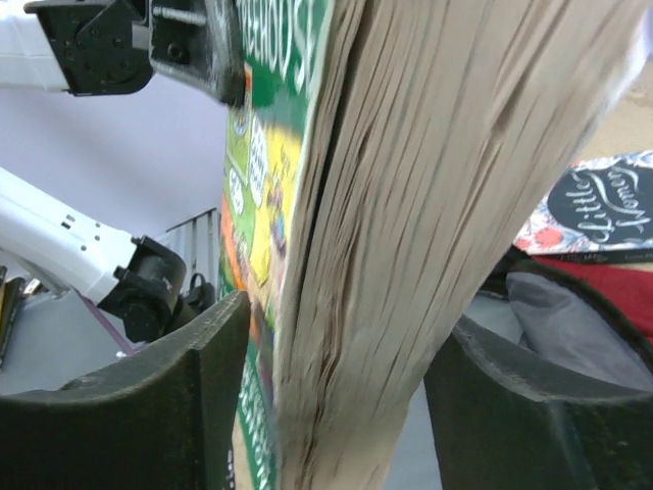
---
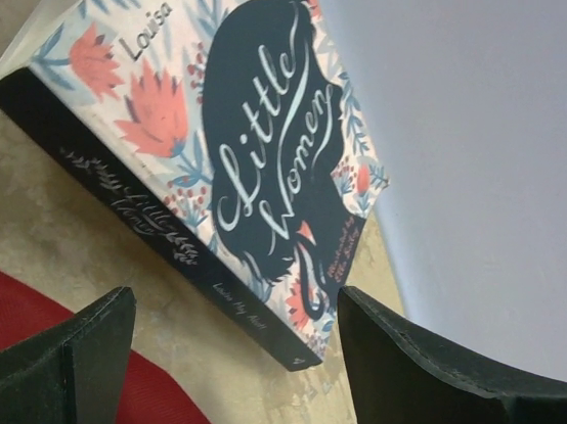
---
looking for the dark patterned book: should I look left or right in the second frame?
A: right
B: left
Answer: B
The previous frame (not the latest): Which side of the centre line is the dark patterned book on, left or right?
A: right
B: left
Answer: A
